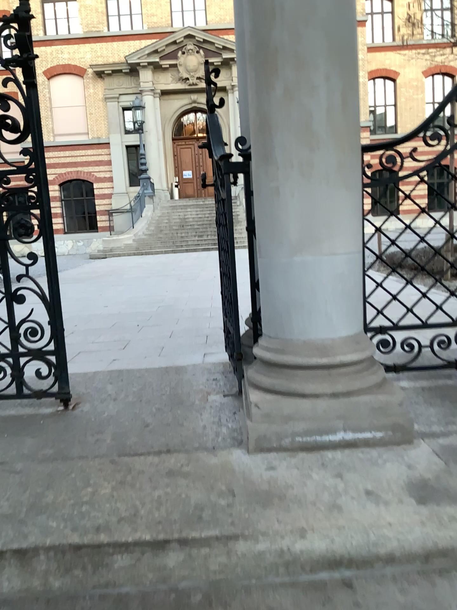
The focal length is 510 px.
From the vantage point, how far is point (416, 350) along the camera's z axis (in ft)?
7.83

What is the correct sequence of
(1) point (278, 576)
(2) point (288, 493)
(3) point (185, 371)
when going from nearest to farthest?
(1) point (278, 576), (2) point (288, 493), (3) point (185, 371)

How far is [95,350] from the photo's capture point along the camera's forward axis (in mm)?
3611

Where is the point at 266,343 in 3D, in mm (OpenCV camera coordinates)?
(145, 166, 1879)

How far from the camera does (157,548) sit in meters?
1.29

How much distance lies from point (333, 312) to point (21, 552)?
117cm

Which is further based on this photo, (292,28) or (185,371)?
(185,371)

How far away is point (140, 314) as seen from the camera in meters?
4.56

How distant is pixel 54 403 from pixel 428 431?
1611mm

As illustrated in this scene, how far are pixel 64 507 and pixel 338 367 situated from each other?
0.98 m

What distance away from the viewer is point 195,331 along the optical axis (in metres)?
3.95

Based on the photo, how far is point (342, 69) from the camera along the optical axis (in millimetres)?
1710

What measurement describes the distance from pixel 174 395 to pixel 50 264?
0.83 metres

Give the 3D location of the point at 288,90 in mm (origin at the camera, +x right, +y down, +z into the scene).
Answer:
(201, -689, 1681)

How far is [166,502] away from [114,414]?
78 centimetres

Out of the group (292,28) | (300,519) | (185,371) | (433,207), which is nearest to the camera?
(300,519)

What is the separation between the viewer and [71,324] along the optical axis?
4.44m

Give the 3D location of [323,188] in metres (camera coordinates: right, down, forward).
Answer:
(0.33, -0.37, 1.72)

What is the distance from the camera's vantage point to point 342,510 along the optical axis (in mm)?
1362

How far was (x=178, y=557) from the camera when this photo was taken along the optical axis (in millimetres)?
1253

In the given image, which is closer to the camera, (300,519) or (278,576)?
(278,576)

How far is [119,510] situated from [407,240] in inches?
65.1

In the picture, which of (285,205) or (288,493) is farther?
(285,205)
